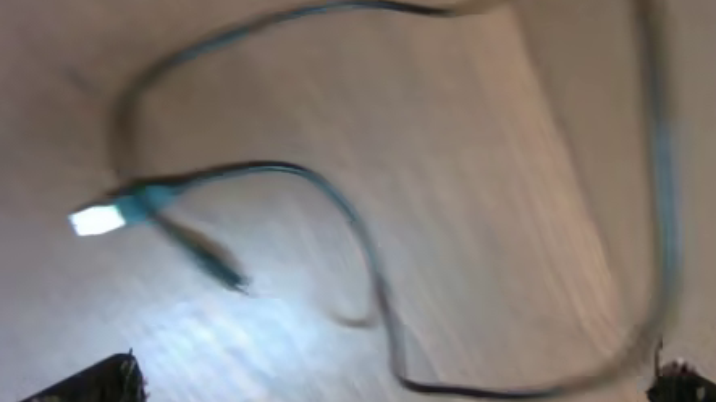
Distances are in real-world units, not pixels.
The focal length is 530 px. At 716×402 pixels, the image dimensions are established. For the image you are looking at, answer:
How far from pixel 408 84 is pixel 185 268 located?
0.169 metres

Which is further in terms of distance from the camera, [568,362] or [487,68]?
[568,362]

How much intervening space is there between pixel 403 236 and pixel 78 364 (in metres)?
0.186

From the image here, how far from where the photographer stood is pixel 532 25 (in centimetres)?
34.3

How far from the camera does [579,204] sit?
0.386 meters

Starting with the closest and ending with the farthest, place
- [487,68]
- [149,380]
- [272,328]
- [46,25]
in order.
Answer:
[46,25]
[149,380]
[272,328]
[487,68]

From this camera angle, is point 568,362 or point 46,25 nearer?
point 46,25

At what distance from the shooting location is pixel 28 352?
0.854ft

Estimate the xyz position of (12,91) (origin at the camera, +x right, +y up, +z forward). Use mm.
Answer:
(-157, 50, 254)

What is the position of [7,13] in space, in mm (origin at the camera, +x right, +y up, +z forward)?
(-158, 85, 252)

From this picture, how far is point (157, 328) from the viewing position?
28.0 cm

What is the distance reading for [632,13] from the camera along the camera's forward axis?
0.281m

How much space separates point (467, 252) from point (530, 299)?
0.067 m

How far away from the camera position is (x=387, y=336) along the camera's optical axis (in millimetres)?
331

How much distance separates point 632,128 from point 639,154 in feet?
0.059

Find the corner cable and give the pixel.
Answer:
[660,168]

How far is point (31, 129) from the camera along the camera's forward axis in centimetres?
25.7

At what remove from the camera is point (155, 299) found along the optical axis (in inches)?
11.02
